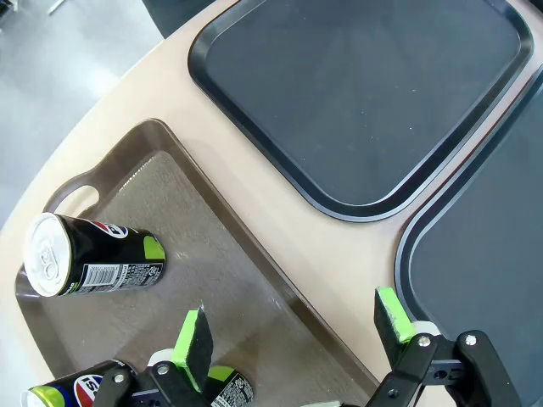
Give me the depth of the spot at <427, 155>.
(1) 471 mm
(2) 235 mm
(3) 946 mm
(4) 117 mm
2
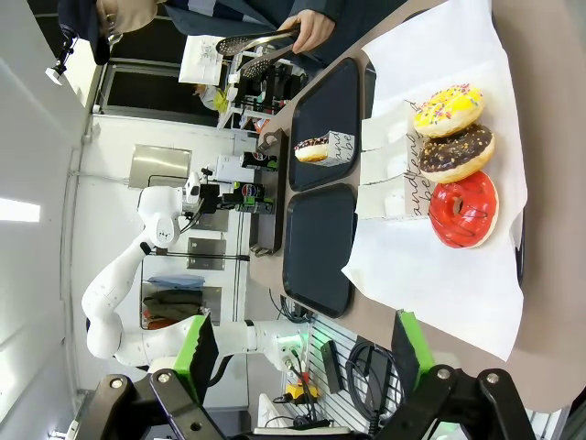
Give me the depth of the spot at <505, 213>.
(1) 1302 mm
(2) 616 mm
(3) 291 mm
3
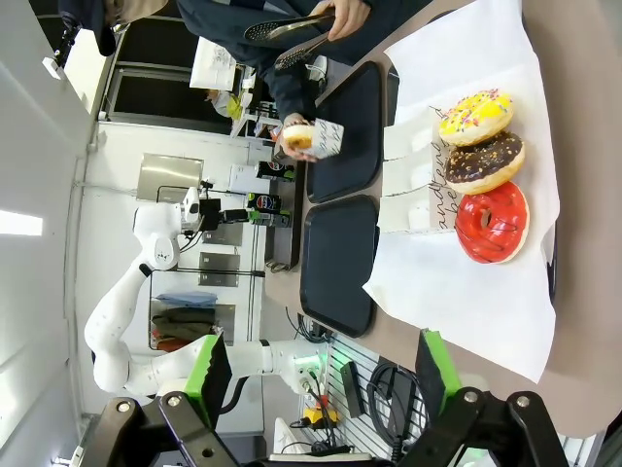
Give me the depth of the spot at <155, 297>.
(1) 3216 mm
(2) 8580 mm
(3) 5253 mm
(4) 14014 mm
1
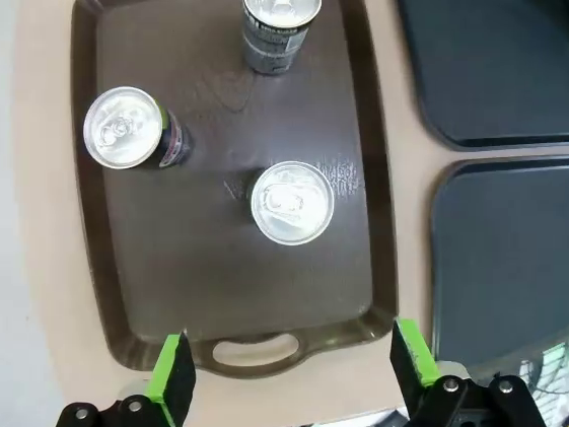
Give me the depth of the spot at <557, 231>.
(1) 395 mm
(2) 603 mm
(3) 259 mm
1
